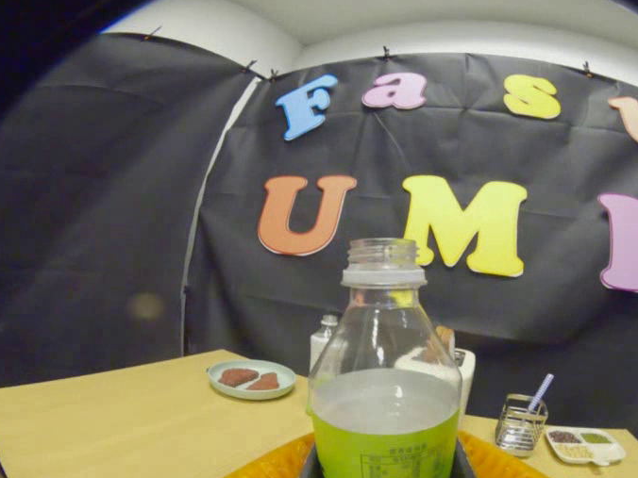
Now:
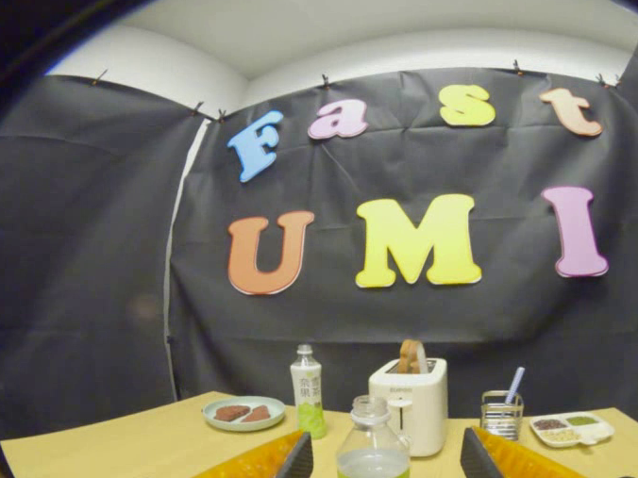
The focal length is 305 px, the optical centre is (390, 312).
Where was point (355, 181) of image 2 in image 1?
[405, 154]
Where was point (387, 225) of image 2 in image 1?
[432, 203]
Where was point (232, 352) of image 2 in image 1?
[250, 311]
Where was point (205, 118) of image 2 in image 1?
[256, 76]
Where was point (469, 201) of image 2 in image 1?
[522, 192]
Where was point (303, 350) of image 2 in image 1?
[327, 321]
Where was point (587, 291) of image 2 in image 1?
[626, 307]
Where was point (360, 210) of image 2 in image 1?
[406, 183]
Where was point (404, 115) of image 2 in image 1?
[465, 96]
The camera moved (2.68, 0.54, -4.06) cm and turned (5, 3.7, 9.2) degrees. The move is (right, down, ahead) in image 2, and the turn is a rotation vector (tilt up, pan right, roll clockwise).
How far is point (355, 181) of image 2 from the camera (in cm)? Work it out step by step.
Match in image 1: (405, 154)
Lens distortion: too large to triangulate
Depth ≈ 82.6 cm
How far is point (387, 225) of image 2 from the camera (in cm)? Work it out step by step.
Match in image 1: (432, 203)
Lens distortion: too large to triangulate
Depth ≈ 79.7 cm
